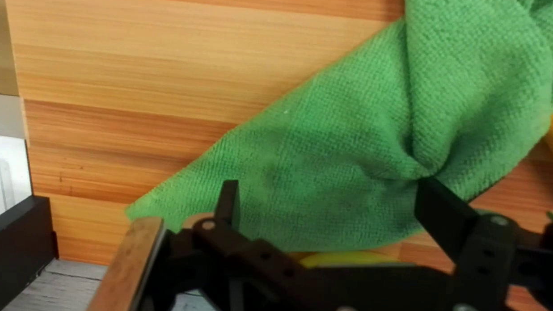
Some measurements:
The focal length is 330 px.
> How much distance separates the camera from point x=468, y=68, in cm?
Approx. 15.2 centimetres
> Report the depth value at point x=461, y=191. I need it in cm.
Approx. 16.2 centimetres
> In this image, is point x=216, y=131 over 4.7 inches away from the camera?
Yes
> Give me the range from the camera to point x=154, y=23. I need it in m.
Approx. 0.172 metres
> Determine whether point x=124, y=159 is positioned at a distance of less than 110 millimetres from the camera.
No
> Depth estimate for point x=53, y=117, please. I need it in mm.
Approx. 192 millimetres
